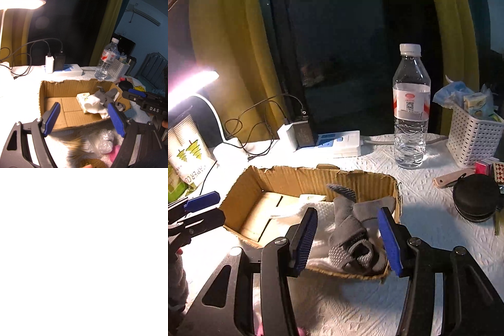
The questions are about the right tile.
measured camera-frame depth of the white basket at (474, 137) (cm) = 20.4
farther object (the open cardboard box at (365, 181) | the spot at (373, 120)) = spot at (373, 120)
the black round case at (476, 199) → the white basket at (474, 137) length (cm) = 12.3
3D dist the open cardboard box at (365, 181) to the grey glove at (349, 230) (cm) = 7.1
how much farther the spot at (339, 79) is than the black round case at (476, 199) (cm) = 50.6
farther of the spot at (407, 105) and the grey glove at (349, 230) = spot at (407, 105)
